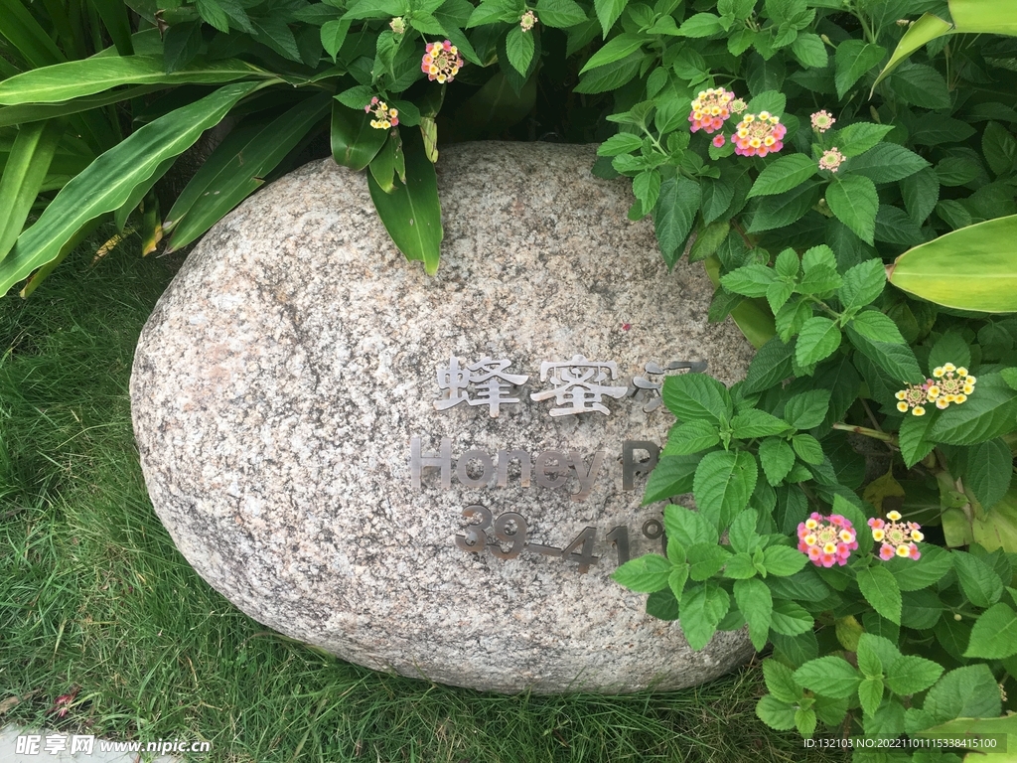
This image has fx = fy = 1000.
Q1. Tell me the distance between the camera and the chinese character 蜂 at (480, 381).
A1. Maybe 625 mm.

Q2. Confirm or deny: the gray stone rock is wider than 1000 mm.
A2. no

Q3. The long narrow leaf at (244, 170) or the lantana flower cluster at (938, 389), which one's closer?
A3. That would be the lantana flower cluster.

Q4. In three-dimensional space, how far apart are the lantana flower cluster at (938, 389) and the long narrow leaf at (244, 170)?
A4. About 491 mm, straight-line.

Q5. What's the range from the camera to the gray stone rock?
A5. Roughly 632 mm.

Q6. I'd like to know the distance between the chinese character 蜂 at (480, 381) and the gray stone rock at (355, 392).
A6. Estimated: 80 mm.

